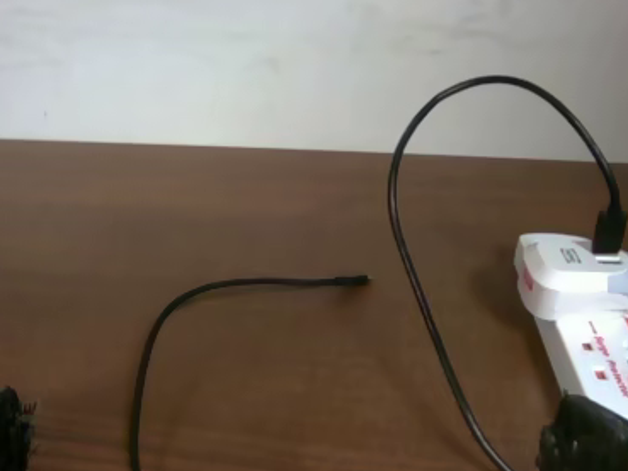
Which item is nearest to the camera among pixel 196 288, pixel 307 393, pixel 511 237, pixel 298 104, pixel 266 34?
pixel 307 393

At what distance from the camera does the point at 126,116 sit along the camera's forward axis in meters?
0.621

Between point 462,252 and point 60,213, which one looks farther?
point 60,213

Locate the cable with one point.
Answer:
(143, 371)

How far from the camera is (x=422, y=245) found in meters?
0.473

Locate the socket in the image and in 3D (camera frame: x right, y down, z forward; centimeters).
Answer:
[620,357], at (17.7, 7.1, 32.7)

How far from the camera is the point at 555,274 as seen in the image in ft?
1.156

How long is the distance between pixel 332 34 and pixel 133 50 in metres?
0.215

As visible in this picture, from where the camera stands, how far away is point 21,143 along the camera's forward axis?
638mm

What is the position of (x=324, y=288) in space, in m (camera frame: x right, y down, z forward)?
(0.007, 0.039, 0.419)

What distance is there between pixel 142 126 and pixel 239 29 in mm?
162

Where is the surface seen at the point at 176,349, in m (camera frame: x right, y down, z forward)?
(-0.090, 0.074, 0.358)

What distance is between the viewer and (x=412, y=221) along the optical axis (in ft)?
1.663

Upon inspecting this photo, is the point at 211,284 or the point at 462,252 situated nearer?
the point at 211,284

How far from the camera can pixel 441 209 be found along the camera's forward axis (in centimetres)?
52.7

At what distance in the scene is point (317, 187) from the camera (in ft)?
1.847

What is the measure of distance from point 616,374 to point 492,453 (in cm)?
8.6

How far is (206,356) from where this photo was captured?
353mm

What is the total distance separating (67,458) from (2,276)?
19.4 centimetres
